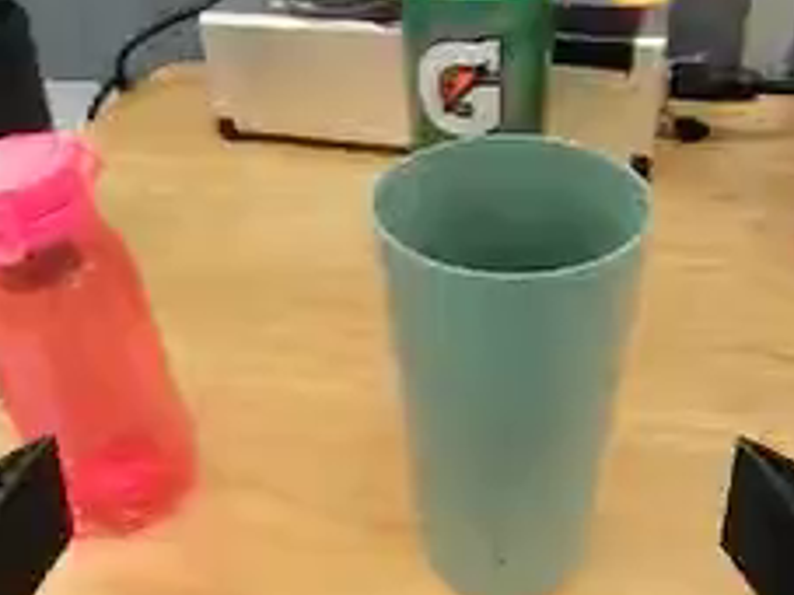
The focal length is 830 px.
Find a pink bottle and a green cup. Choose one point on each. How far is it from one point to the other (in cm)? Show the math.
Pink bottle: at (61, 306), depth ≈ 30.3 cm
Green cup: at (512, 232), depth ≈ 30.8 cm
Gap in the image plane ≈ 16.7 cm
Depth gap = 30.8 − 30.3 = 0.5 cm
Distance = √(gap in the image plane² + depth gap²) = √(16.7² + 0.5²) = 16.7 cm
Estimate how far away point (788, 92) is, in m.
0.599
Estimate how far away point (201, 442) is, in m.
0.406
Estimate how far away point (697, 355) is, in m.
0.436
